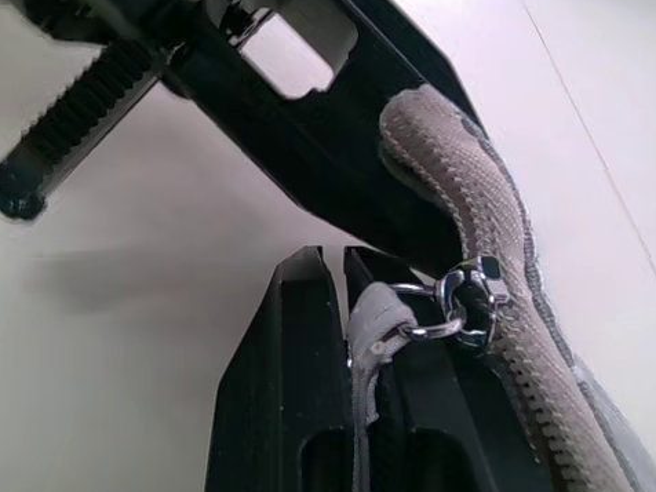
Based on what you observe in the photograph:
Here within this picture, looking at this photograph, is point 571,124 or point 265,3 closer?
point 265,3

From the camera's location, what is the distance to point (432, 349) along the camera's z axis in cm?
6.8

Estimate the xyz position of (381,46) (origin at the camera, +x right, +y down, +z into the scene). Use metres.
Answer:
(0.009, -0.034, 0.093)

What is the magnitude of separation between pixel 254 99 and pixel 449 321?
48mm

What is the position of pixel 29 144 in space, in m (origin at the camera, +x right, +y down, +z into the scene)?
(-0.053, -0.018, 0.091)

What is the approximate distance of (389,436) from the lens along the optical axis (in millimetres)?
61

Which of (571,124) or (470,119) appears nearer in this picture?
(470,119)

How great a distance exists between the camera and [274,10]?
106 millimetres

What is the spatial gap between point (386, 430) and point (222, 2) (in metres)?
0.079

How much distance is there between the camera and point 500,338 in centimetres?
6.9

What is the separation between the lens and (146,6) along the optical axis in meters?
0.080

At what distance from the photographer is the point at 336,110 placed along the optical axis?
0.301ft

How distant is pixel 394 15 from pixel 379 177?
0.029 meters

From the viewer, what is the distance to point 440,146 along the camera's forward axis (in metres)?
0.080

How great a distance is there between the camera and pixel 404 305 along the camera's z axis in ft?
0.234

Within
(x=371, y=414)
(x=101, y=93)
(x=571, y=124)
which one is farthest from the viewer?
(x=571, y=124)

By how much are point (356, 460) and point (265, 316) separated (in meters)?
0.021

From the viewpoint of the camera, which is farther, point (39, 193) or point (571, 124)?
point (571, 124)

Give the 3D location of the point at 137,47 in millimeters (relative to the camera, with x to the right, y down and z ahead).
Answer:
(-32, -33, 88)

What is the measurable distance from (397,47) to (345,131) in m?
0.017

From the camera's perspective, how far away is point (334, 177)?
91 millimetres

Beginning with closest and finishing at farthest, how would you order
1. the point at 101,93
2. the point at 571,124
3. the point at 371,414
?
1. the point at 371,414
2. the point at 101,93
3. the point at 571,124

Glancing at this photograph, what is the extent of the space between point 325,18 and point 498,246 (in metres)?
0.052
